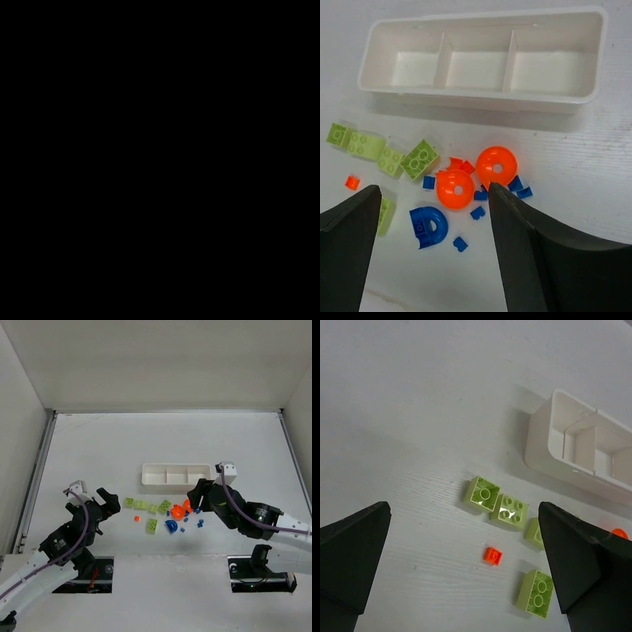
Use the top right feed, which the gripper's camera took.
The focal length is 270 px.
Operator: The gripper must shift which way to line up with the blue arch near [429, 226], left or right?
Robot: left
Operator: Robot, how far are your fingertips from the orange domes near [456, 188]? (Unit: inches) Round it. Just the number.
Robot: 7
